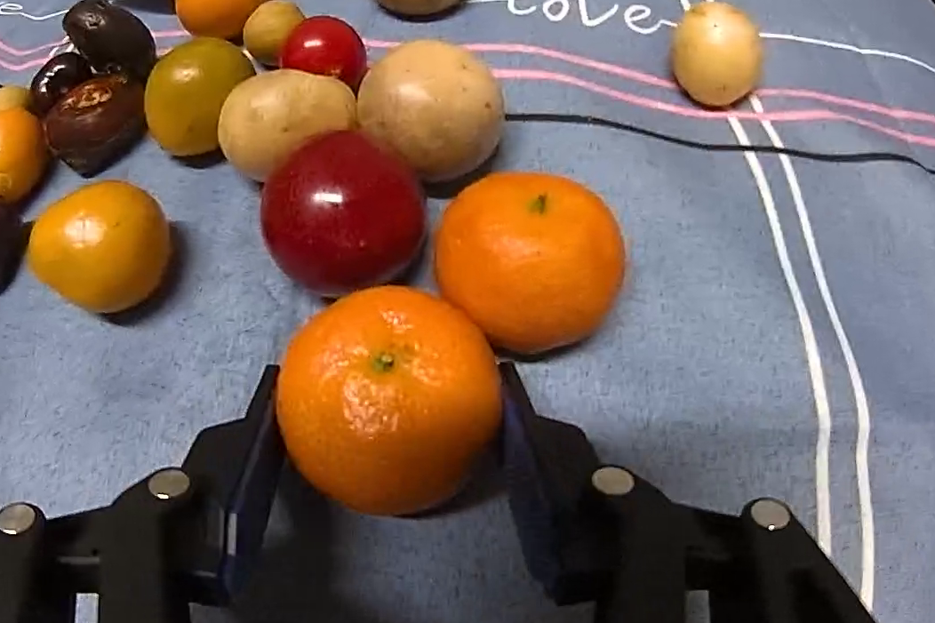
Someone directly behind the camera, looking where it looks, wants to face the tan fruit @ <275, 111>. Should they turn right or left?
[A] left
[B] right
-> A
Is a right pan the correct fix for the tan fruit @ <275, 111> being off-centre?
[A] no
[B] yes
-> A
